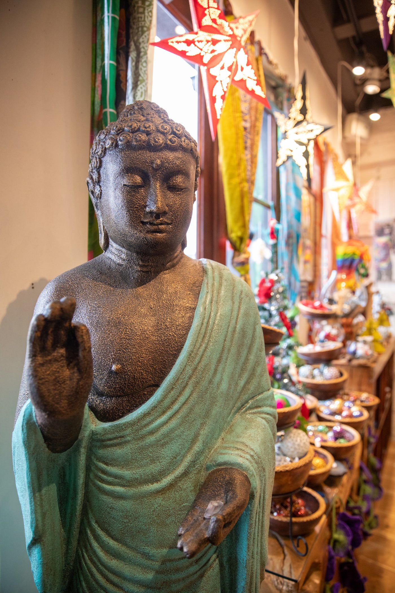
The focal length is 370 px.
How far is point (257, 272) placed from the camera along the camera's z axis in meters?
3.14

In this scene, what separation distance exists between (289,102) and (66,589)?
132 inches

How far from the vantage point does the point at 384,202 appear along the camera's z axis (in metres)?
5.71

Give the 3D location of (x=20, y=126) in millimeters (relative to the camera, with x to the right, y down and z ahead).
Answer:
(-540, -519, 1127)

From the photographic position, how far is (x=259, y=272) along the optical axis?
3.14 metres

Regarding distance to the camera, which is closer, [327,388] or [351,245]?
[327,388]

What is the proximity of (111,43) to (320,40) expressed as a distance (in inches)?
146

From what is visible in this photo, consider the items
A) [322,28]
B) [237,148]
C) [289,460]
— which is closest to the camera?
[289,460]

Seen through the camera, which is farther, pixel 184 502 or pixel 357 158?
pixel 357 158

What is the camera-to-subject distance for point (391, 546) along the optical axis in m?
2.31

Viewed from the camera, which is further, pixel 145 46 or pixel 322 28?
pixel 322 28

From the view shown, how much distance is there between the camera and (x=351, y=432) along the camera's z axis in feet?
6.89

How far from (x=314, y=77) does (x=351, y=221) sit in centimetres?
208

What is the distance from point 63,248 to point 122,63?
727mm

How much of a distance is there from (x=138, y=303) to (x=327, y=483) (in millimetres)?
1530

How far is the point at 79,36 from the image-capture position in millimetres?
1315

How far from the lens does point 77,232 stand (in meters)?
1.31

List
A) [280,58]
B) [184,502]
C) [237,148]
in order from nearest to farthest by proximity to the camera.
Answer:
[184,502] → [237,148] → [280,58]

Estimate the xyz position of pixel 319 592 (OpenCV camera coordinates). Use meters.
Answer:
(0.43, 1.03, 1.29)

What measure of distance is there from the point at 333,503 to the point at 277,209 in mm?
2305

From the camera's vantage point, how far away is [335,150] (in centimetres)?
531

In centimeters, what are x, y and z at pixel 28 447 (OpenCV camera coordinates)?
(-31, 28, 68)

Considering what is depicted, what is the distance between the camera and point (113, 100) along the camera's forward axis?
4.32 ft
